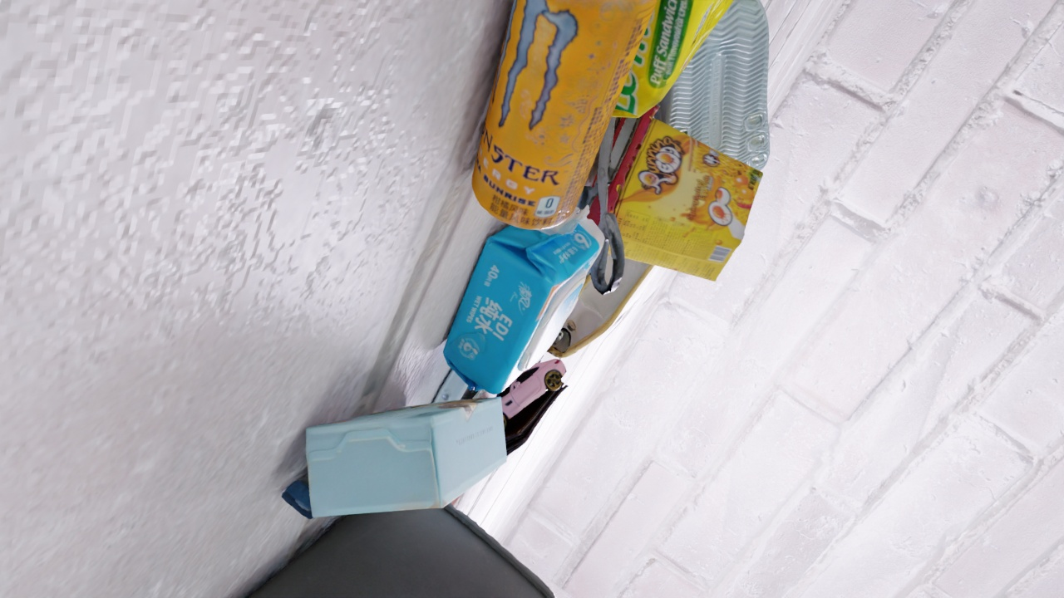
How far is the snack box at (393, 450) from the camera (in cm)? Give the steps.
Endpoints: (307, 468), (505, 449)
Real size ≈ 12.6 cm
Apparent size = √((505 - 307)² + (468 - 449)²) = 199 px
Focal length ≈ 760 px
Depth = focal length × real size / apparent size = 760 × 12.6 / 199 = 48.1 cm
